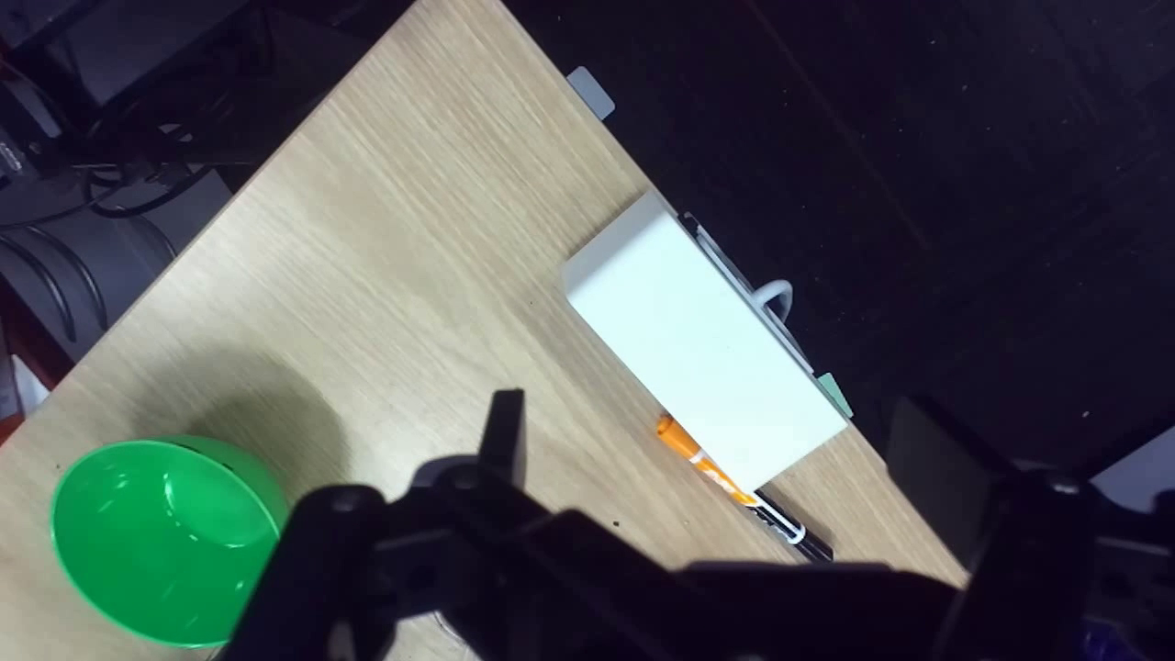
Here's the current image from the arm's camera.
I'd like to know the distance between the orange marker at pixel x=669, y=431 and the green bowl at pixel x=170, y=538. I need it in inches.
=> Around 14.9 inches.
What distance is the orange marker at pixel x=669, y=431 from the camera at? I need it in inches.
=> Around 17.4 inches.
